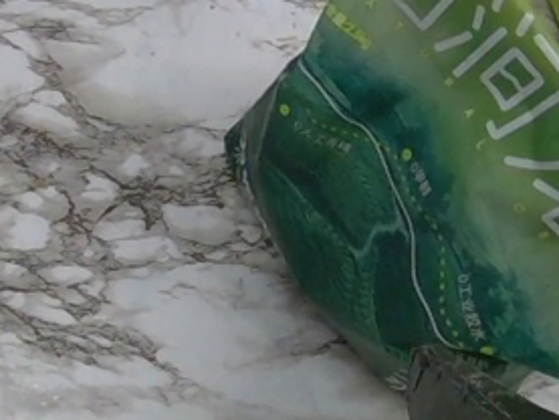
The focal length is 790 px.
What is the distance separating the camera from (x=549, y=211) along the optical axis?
0.950ft

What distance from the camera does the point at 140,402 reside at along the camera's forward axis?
15.16 inches

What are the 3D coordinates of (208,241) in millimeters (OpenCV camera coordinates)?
(-39, 17, 428)

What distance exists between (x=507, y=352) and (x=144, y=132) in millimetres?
235

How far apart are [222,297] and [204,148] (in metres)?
0.089

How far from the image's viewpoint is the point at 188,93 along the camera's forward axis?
18.20 inches

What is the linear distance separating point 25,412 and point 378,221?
19.2 centimetres

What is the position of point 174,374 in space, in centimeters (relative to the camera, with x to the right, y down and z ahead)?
(-5.4, 8.4, 39.5)

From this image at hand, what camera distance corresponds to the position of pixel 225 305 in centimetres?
41.6

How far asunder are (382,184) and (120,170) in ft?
0.530

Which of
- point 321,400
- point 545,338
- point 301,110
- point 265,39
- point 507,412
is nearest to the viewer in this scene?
point 507,412

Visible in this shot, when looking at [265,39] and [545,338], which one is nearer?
[545,338]

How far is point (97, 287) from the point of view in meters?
0.403

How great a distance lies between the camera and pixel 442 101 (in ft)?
1.000

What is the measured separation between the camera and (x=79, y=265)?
0.406 meters

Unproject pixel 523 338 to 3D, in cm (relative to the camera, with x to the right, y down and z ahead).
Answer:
(9.3, 4.9, 30.6)

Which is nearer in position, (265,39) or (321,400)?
(321,400)

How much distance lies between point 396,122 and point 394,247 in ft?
0.169

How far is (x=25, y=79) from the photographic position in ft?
1.448

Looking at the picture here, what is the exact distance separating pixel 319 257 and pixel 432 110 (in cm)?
9.0

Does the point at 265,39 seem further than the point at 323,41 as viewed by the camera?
Yes

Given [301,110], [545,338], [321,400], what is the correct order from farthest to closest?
1. [321,400]
2. [301,110]
3. [545,338]

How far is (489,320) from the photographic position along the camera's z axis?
0.307m
